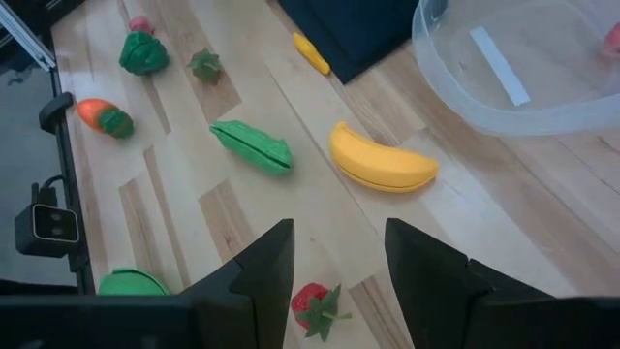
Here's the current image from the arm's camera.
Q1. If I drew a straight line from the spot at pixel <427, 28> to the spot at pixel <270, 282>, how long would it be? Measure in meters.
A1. 0.267 m

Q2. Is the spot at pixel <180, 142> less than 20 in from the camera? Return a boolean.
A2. True

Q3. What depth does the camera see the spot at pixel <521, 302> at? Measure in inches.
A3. 1.8 in

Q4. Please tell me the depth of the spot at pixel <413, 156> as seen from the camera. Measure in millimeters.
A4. 244 mm

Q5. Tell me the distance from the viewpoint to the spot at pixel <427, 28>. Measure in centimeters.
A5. 26.4 cm

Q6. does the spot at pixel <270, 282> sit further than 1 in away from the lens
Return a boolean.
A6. True

